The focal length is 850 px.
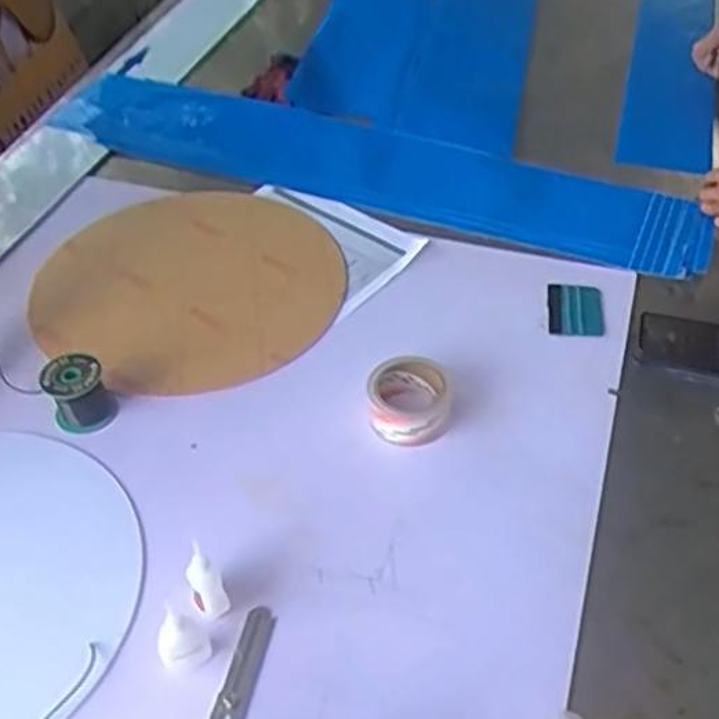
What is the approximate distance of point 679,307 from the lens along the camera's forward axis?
1.104m

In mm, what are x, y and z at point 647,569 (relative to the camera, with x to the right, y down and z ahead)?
(293, 213, 840)

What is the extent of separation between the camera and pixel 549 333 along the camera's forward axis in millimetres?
1091

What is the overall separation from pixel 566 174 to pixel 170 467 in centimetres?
77.4

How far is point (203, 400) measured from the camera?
1.035 metres

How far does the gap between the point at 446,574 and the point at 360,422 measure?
0.211 metres

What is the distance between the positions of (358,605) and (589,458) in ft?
1.070

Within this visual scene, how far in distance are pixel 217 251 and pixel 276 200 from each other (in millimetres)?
155

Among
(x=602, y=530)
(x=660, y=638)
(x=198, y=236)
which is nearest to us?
(x=660, y=638)

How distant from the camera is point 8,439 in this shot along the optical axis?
3.425 ft

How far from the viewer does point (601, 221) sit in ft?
4.118

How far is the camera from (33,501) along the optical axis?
1.095 meters

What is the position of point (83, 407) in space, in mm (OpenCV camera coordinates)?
(-327, 58, 1029)

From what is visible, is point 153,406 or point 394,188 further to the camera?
point 394,188

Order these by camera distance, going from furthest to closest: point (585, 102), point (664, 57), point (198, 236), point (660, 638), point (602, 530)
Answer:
1. point (664, 57)
2. point (585, 102)
3. point (198, 236)
4. point (602, 530)
5. point (660, 638)

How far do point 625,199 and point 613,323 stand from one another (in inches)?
11.12

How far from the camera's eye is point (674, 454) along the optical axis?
0.944 meters

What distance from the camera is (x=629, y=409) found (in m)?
1.001

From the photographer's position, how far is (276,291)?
113.4 centimetres

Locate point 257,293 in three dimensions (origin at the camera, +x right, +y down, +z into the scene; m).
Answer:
(-0.133, -0.086, 1.130)

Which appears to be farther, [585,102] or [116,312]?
[585,102]

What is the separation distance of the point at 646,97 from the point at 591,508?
1071mm

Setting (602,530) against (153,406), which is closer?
(602,530)
